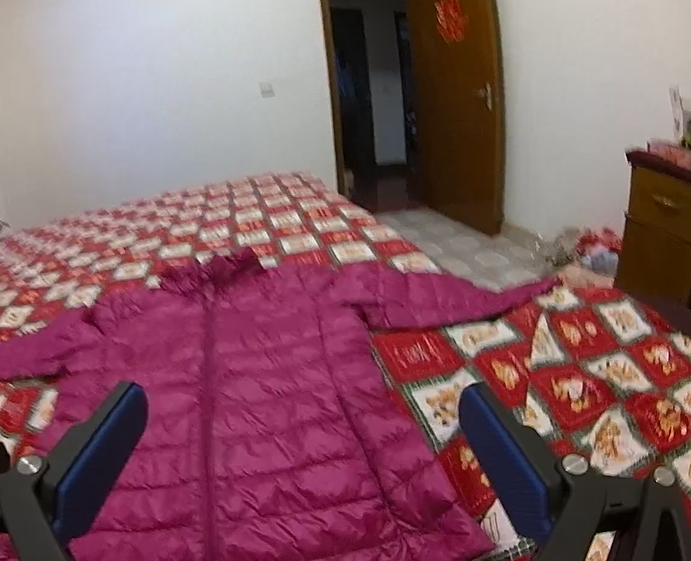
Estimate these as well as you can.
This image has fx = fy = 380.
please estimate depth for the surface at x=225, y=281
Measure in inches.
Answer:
24.1 inches
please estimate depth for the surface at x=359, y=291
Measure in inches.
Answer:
21.6 inches
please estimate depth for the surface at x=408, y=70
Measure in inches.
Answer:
152.6 inches
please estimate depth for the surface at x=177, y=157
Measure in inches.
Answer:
83.9 inches
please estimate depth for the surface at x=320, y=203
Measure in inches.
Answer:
42.9 inches
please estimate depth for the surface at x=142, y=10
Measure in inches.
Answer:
64.4 inches
